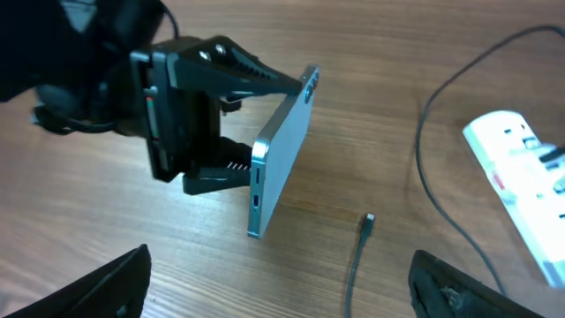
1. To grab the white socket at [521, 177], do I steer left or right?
right
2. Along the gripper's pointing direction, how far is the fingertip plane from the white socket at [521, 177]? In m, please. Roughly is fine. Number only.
0.20
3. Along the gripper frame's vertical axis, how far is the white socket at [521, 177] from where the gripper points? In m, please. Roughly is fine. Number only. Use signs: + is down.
0.07
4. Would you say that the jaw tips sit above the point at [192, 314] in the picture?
yes
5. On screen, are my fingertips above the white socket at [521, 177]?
no
